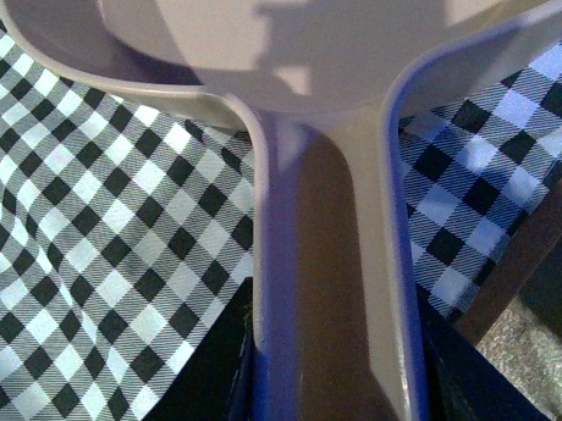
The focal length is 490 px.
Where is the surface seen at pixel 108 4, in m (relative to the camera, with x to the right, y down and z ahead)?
(-0.070, -0.083, 0.193)

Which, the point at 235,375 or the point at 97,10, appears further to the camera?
the point at 97,10

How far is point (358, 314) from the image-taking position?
9.0 cm

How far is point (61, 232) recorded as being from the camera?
0.197 metres

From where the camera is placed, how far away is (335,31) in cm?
16.6

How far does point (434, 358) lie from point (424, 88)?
5.4 cm

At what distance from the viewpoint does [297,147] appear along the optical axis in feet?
0.348

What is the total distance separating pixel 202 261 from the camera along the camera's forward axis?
0.591 ft

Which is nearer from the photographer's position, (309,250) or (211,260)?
(309,250)

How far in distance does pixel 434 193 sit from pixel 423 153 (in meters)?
0.014

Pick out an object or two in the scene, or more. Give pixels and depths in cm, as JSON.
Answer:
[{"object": "dustpan handle", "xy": [330, 306], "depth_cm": 9.5}]

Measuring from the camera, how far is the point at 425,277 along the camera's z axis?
159 mm

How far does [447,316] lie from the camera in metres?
0.160

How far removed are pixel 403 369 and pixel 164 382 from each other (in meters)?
0.121

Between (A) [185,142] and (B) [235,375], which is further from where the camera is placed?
(A) [185,142]

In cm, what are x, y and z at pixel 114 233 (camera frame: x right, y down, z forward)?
(-6.6, 0.9, 19.3)

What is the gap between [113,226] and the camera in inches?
7.63

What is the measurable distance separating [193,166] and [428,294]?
0.320 ft
